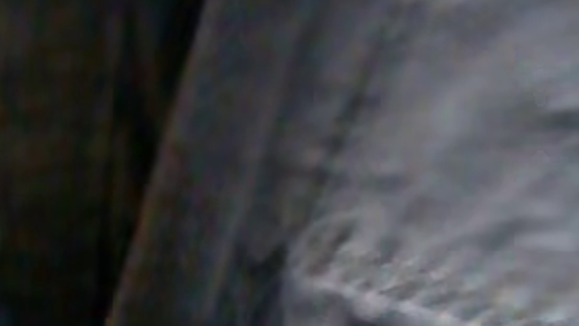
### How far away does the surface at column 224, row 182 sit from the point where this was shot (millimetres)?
98 millimetres

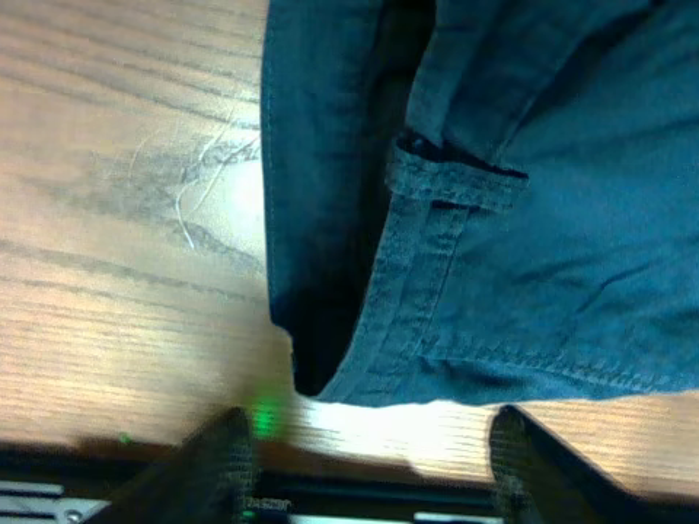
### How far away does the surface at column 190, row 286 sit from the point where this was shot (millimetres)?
222 millimetres

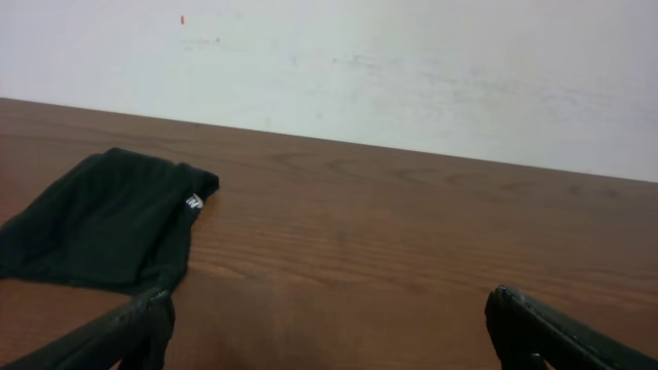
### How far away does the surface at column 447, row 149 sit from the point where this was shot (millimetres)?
625 millimetres

